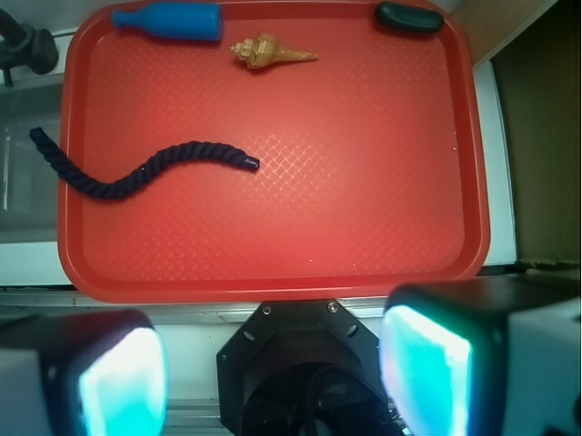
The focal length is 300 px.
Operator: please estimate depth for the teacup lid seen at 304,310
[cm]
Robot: I don't see any teacup lid in this image.
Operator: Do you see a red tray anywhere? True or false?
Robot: true
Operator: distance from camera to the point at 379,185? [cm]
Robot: 29.2cm
